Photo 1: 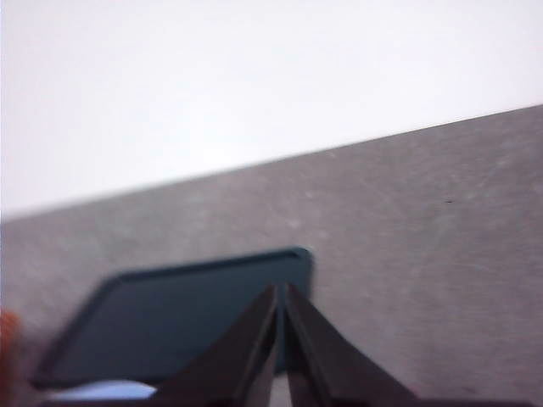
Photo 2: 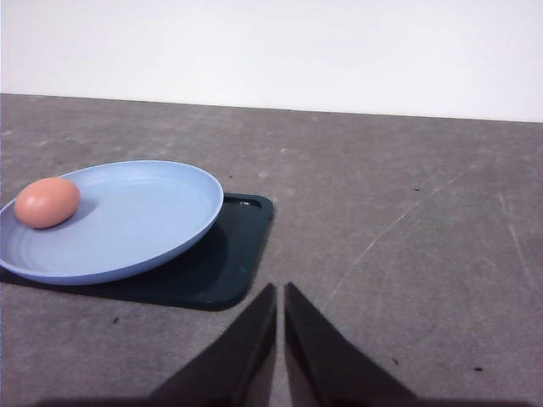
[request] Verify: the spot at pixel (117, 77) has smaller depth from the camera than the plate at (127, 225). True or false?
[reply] False.
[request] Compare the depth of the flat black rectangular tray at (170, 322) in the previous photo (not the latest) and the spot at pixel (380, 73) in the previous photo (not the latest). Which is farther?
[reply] The spot at pixel (380, 73) in the previous photo (not the latest).
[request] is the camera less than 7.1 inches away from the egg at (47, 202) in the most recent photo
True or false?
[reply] False.
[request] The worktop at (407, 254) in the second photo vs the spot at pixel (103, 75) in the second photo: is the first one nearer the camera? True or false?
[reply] True.
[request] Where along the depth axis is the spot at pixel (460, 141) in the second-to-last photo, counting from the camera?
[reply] 24.0 inches.
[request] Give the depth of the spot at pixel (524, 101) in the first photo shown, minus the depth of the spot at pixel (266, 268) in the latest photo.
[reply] 13.2 inches.
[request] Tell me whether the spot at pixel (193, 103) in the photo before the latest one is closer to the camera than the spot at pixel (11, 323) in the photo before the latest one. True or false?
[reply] False.
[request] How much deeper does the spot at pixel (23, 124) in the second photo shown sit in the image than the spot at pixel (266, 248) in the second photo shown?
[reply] 10.7 inches.
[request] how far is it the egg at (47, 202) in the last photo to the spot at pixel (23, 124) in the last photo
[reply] 14.8 inches.
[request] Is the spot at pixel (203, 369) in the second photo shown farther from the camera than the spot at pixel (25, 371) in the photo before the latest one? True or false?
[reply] False.
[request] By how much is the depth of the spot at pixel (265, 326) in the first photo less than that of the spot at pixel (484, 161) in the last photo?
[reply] 17.5 inches.
